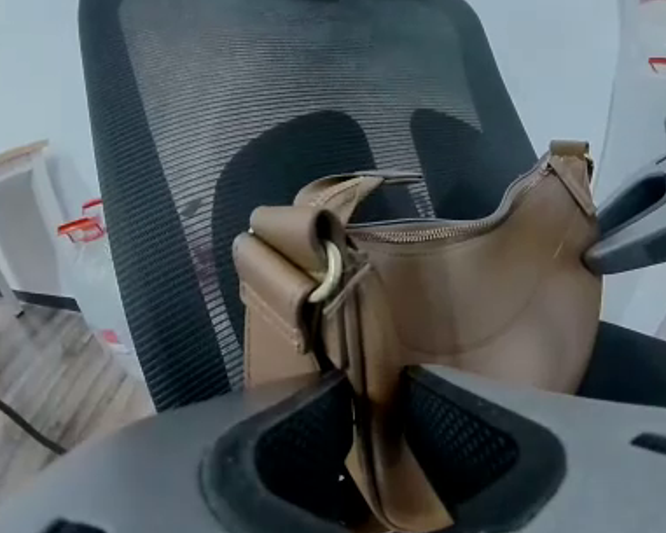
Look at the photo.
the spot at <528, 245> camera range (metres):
0.14
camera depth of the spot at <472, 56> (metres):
0.28
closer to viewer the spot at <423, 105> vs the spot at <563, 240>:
spot at <563, 240>
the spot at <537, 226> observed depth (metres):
0.14
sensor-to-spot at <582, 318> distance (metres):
0.15
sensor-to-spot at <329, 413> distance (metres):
0.09
